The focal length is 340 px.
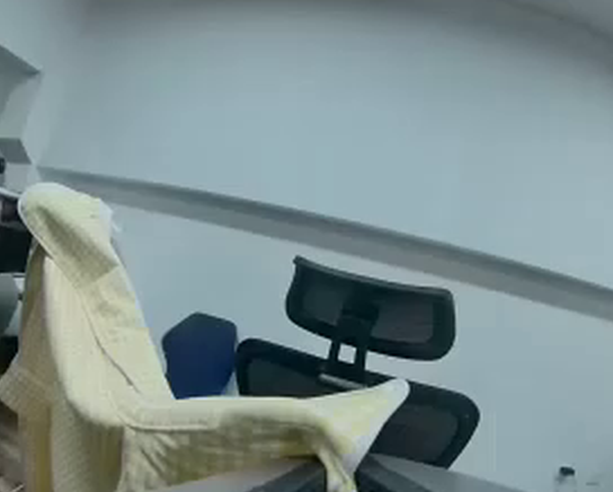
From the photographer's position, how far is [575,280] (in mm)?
1472

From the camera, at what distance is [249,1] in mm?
2085

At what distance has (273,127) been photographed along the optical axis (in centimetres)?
191.5

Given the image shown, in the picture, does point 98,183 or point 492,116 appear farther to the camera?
point 98,183

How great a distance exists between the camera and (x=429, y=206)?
1677mm

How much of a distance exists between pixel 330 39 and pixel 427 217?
3.990 feet

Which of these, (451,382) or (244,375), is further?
(451,382)

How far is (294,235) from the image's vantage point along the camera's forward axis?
6.336 feet

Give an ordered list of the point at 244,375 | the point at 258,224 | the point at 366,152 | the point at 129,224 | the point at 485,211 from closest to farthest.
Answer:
the point at 244,375, the point at 485,211, the point at 366,152, the point at 258,224, the point at 129,224

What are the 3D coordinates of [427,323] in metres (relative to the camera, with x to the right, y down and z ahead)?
(0.223, 0.143, 0.594)

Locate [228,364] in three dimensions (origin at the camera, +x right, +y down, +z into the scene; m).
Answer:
(-0.446, 0.651, 1.831)

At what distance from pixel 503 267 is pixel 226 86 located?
1.92 meters

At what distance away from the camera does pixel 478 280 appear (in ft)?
5.52

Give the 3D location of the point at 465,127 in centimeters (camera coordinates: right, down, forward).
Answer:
(83.3, -65.6, 168.7)

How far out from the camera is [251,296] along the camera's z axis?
194.6cm

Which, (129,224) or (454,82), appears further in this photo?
(129,224)

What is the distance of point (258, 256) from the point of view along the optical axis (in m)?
1.96

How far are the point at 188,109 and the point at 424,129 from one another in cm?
140.6

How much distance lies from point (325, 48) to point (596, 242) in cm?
188.5

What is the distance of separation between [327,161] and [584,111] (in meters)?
1.52

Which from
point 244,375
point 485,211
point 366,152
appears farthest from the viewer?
point 366,152

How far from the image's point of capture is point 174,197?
212.0cm

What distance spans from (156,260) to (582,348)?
2618mm
